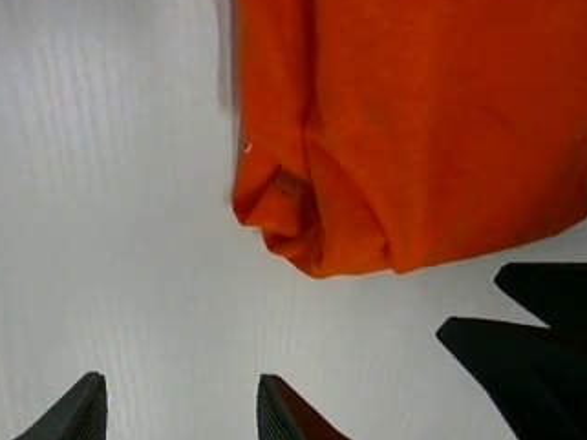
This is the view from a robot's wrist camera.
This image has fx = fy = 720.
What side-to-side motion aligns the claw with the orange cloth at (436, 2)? right: 7.7 cm
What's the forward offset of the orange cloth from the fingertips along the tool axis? 12.4 cm
